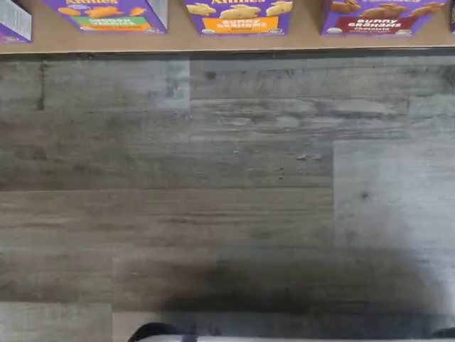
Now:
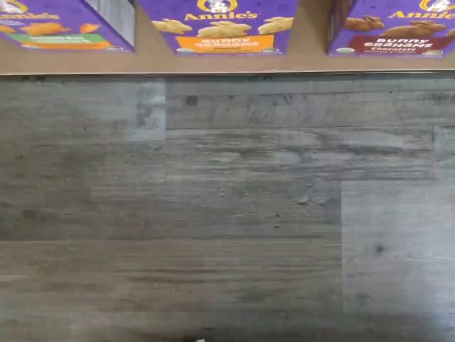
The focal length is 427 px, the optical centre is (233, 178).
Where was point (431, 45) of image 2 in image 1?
[400, 24]
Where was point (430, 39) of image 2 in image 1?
[398, 19]
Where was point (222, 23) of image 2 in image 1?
[239, 6]
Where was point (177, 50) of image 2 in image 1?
[202, 31]
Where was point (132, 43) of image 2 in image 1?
[166, 26]
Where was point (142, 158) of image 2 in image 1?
[171, 122]
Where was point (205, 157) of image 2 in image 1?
[222, 121]
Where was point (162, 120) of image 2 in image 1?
[187, 92]
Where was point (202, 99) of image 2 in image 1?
[220, 74]
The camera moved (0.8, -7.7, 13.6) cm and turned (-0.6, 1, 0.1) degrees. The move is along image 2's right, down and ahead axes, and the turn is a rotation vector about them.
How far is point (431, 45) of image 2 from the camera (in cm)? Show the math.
Same point in image 1: (400, 24)
Lens distortion: small
Corrected for the turn = (400, 24) rotated by (0.6, -1, -0.1) degrees = (392, 20)
Parallax in x = 392 - 431 = -39 px
Pixels from centre = 392 - 233 = 159 px
Depth = (focal length * move right - pixels from centre * move ahead) / parallax = (427 * 0.8 - 159 * 13.6) / (-39) = (341.6 - 2162.4) / (-39) = -1820.8 / (-39) = 46.7 cm
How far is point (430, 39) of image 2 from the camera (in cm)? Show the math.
Same point in image 1: (398, 19)
Lens distortion: small
Corrected for the turn = (398, 19) rotated by (0.6, -1, -0.1) degrees = (390, 15)
Parallax in x = 390 - 430 = -40 px
Pixels from centre = 390 - 233 = 157 px
Depth = (focal length * move right - pixels from centre * move ahead) / parallax = (427 * 0.8 - 157 * 13.6) / (-40) = (341.6 - 2135.2) / (-40) = -1793.6 / (-40) = 44.8 cm
